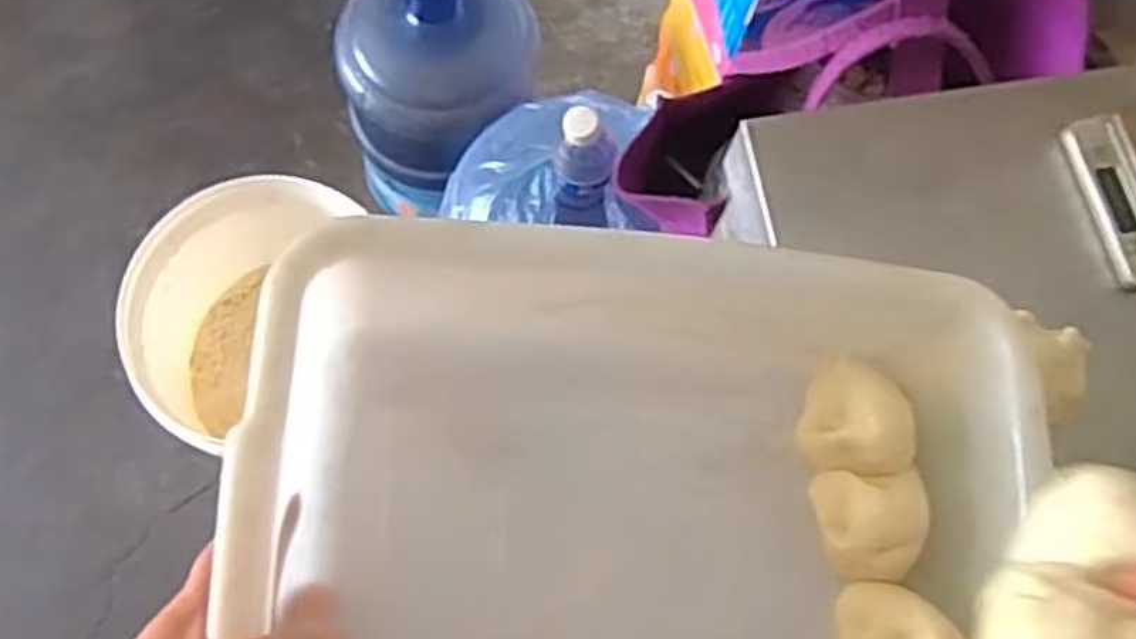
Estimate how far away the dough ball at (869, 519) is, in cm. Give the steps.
Opposite edges: (815, 519), (931, 519)
Actual span ≈ 5.7 cm
Span in pixels = 931 − 815 = 116 px
Focal length ≈ 950 px
Distance = focal length × actual span / span in pixels = 950 × 5.7 / 116 = 46.7 cm
